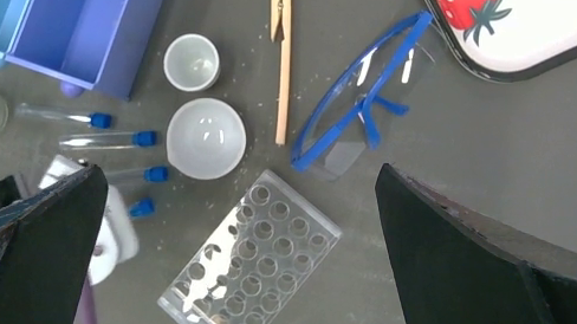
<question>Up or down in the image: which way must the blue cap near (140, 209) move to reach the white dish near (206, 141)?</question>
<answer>up</answer>
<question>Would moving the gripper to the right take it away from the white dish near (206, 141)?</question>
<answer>Yes</answer>
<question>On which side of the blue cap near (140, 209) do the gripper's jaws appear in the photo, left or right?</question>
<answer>right</answer>
